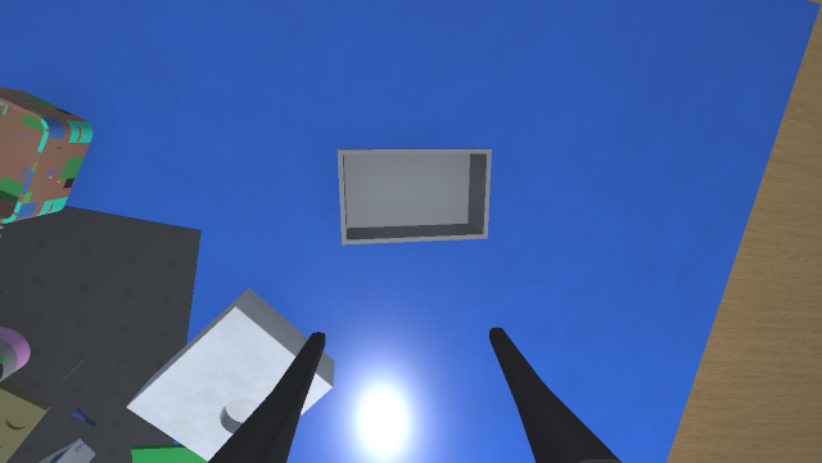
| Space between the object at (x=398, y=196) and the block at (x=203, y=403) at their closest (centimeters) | 11.7 cm |
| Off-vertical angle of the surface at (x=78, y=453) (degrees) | 0° |
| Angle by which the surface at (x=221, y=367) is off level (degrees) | 0° |
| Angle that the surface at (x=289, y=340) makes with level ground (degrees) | 90° |
